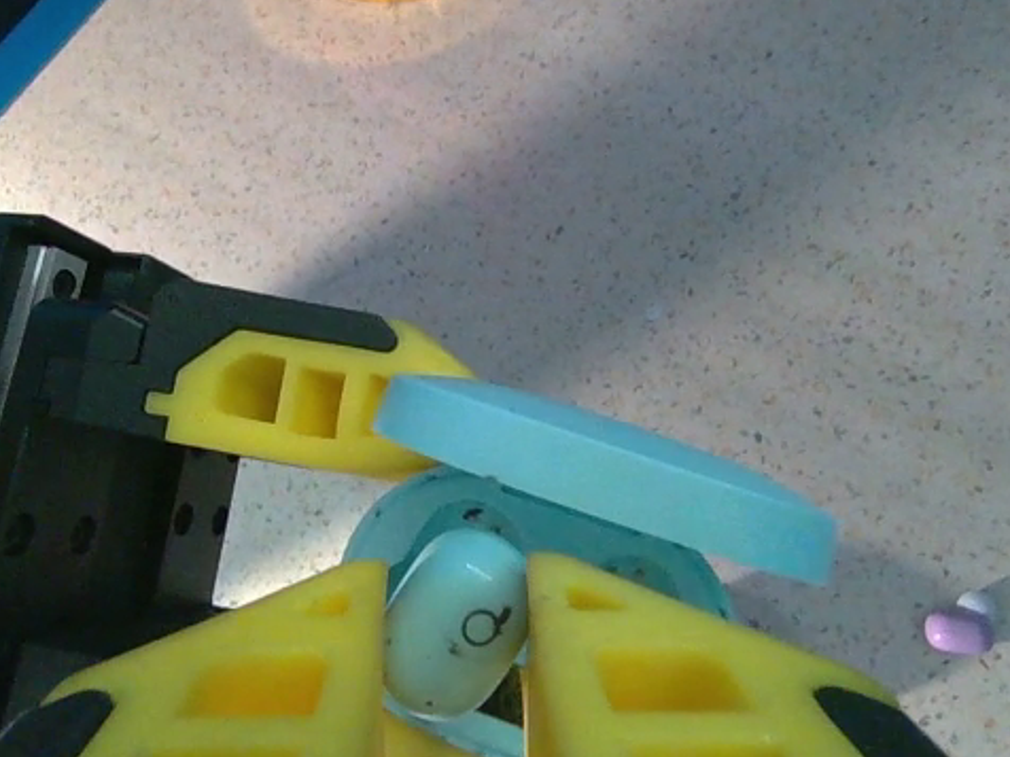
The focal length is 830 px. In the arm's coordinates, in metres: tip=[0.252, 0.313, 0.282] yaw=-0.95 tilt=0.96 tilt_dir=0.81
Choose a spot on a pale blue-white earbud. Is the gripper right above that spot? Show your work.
Pale blue-white earbud: pixel (457, 609)
Where the gripper would land: (456, 603)
Offset right in the picture ~ 0.002 m
Offset up in the picture ~ -0.001 m
Picture right, in the arm's axes = (cos(yaw), sin(yaw)) = (cos(-0.95), sin(-0.95)) = (0.582, -0.813)
Picture up, in the arm's axes = (-sin(yaw), cos(yaw)) = (0.813, 0.582)
Move = offset right * picture right + offset up * picture up = 0.002 * (0.582, -0.813) + (-0.001) * (0.813, 0.582) = (0.000, -0.002) m
Target = tip + move = (0.252, 0.313) + (0.000, -0.002) = (0.252, 0.311) m
Length of the move = sqrt(0.000**2 + (-0.002)**2) = 0.002 m
Lined up (within 0.02 m)? 0.002 < 0.02, so yes
